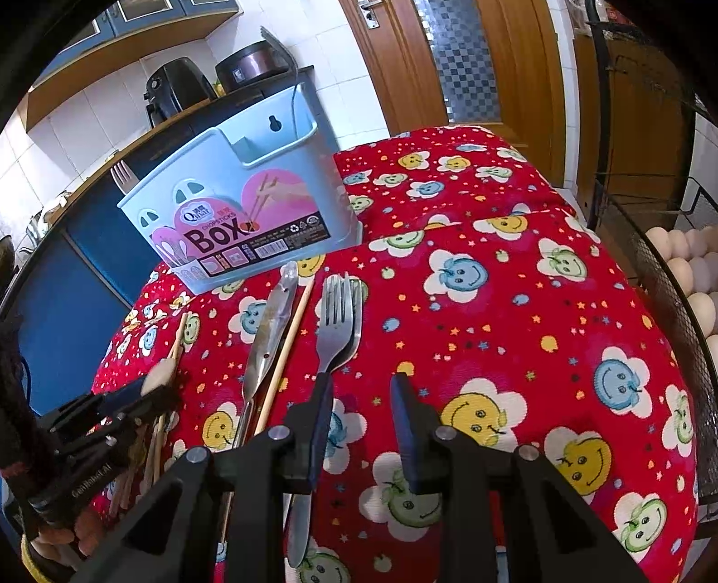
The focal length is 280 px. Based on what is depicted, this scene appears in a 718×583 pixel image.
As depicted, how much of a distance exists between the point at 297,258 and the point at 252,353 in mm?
85

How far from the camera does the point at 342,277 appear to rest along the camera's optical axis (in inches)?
7.38

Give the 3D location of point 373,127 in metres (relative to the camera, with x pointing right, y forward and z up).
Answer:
(0.073, 1.235, 0.835)

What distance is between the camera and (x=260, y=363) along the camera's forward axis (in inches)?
6.48

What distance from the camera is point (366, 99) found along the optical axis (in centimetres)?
112.1

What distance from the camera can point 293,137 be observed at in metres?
0.198

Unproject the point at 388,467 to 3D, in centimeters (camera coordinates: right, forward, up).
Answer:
(1.3, 10.2, -7.5)

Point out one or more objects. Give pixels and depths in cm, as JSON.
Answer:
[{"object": "steel forks", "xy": [339, 322], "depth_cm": 16.8}, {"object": "steel knife", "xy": [269, 340], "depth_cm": 17.5}]

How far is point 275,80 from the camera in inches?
33.98

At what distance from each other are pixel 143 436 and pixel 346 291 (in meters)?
0.203

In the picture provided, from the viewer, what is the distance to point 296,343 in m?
0.172

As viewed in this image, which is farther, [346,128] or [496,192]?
[346,128]

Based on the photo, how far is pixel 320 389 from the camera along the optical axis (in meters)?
0.104

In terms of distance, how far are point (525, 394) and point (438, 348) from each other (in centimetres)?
5.0

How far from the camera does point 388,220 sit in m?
0.246

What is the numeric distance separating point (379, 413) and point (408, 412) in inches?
1.56

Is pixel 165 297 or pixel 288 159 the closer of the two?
pixel 288 159

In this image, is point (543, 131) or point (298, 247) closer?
point (298, 247)
